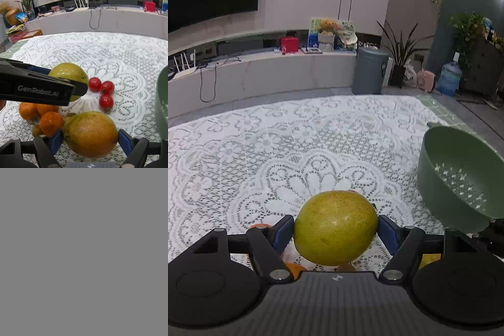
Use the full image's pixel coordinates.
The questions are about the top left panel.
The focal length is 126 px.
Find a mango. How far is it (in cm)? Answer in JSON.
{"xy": [90, 133], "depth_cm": 11.4}
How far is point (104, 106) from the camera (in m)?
0.233
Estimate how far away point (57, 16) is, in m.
1.394
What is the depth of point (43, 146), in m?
0.079
